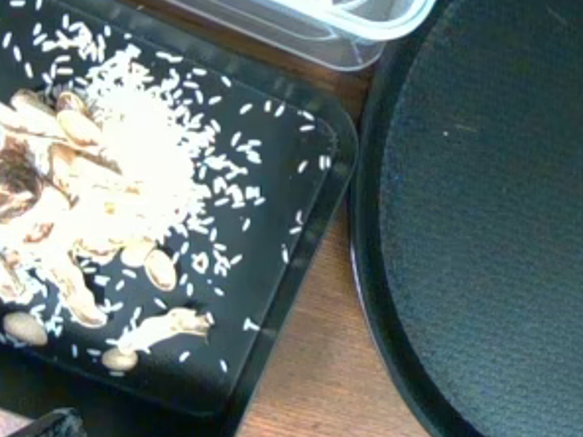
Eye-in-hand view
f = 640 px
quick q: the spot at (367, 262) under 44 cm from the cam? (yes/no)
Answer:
yes
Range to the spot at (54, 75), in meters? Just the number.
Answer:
0.326
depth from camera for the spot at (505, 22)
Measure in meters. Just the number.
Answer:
0.312
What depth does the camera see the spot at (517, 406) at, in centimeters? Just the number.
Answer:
33.3
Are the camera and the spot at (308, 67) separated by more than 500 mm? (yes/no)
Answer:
no
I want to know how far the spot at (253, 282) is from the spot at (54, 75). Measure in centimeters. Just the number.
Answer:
13.6
